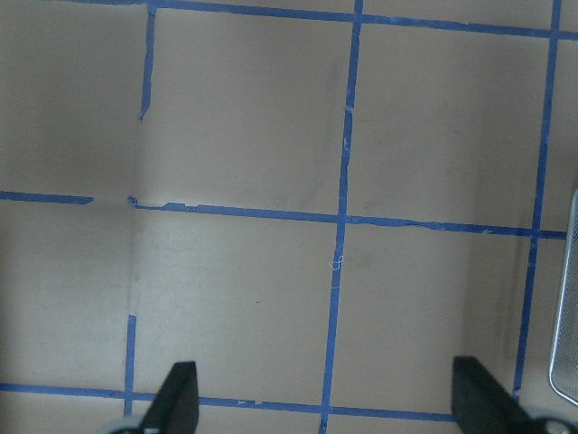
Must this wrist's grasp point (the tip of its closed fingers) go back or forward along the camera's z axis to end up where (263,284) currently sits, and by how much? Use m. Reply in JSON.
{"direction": "forward", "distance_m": 0.354}

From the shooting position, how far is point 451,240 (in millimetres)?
512

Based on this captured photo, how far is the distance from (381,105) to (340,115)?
50 millimetres

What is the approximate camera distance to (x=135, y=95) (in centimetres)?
49.9

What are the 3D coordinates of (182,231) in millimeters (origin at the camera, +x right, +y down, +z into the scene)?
(-136, 20, 509)

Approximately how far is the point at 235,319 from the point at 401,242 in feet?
0.74

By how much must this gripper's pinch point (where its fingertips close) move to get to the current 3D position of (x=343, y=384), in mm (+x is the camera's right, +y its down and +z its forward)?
(51, 153, 362)

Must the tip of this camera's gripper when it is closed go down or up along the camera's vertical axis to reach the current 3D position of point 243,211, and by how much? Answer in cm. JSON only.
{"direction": "up", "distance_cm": 6.4}

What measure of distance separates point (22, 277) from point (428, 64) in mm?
558

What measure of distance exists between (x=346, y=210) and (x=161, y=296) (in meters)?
0.25

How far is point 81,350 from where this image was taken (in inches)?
20.36

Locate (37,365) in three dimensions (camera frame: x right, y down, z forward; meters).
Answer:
(-0.320, 0.189, 0.518)

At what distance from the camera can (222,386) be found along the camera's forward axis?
52.1 centimetres

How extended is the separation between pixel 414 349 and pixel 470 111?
29.9 centimetres

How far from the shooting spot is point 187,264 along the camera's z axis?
51.2 centimetres

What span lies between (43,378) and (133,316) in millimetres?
139

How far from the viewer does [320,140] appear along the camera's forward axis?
1.654ft

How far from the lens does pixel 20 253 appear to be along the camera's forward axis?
0.51 metres

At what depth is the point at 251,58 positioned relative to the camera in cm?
49.7

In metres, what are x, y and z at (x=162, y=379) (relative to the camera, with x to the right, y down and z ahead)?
(-0.165, 0.206, 0.520)

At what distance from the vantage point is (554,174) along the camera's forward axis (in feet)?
1.67

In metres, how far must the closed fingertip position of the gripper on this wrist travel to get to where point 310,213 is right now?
0.35
